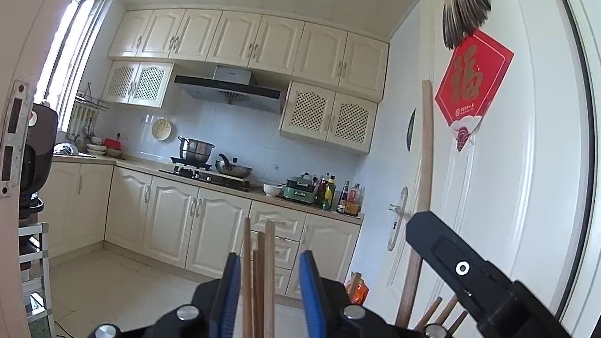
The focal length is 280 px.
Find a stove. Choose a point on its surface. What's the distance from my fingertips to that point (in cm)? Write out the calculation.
Where the fingertips would meet: at (264, 263), depth ≈ 13.1 cm
Stove: at (190, 172), depth ≈ 231.0 cm
Forward = object depth − fingertip depth = 231.0 − 13.1 = 217.9 cm
Right of the fingertips ≈ -64.1 cm
Down from the fingertips ≈ -20.2 cm
Total distance = √(forward² + right² + down²) = √(217.9² + (-64.1)² + (-20.2)²) = 228.0 cm
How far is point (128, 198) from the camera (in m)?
2.174
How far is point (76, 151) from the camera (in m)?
1.855
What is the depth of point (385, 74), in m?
2.043
